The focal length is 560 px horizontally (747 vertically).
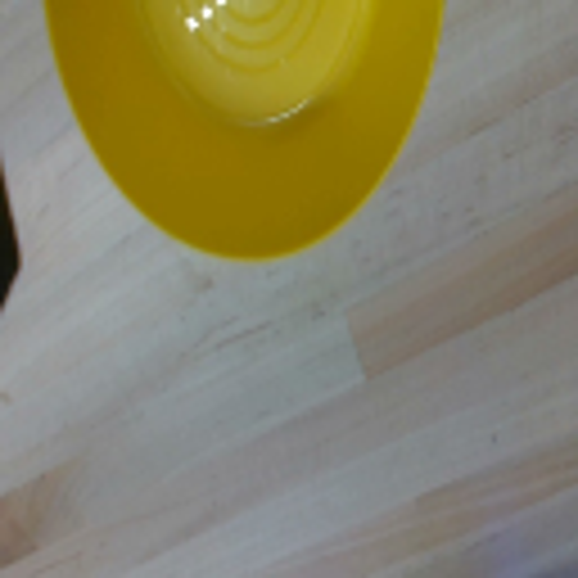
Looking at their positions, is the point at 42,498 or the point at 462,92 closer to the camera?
the point at 462,92

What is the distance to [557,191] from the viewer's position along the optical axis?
0.234 metres

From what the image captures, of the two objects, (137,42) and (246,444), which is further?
(246,444)

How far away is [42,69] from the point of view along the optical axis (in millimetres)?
216

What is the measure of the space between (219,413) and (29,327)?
9.3cm

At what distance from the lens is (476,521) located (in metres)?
0.308

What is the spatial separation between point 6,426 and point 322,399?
15.9 centimetres

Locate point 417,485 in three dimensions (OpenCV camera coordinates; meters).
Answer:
(0.068, 0.079, 0.298)

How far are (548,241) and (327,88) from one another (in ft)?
0.362

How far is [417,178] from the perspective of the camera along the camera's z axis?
0.230 metres

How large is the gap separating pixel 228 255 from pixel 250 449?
0.119 metres

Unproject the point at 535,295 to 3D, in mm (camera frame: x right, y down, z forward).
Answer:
(111, 3, 254)

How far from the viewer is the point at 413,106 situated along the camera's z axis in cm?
17.9

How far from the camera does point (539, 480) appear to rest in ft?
0.976

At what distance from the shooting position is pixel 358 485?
0.299 metres

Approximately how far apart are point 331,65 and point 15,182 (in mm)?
135

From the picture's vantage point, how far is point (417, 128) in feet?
0.728

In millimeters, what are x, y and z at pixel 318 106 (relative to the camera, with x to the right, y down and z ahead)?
(11, -52, 214)

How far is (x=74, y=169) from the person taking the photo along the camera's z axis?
231mm

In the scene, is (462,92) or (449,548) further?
(449,548)

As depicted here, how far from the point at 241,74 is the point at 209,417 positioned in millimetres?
130
